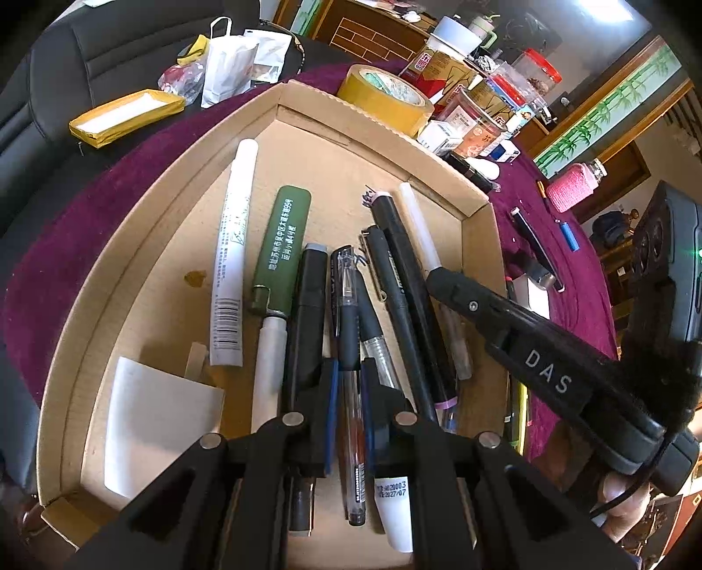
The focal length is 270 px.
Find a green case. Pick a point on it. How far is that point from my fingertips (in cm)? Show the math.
Where the fingertips would meet: pixel (349, 364), depth ≈ 13.1 cm
Green case: pixel (283, 245), depth ≈ 13.2 cm
Forward = object depth - fingertip depth = 13.2 - 13.1 = 0.1 cm
Right of the fingertips ≈ -3.3 cm
Down from the fingertips ≈ -6.0 cm
Straight-line distance = sqrt(forward^2 + right^2 + down^2) = sqrt(0.1^2 + (-3.3)^2 + (-6.0)^2) = 6.8 cm
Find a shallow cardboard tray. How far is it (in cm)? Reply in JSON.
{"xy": [145, 245], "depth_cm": 9.9}
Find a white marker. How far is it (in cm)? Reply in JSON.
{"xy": [232, 250], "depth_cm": 12.0}
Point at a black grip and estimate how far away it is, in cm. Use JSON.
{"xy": [349, 340], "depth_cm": 12.8}
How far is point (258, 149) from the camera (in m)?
0.17
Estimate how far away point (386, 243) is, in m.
0.16
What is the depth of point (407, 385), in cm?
14.4
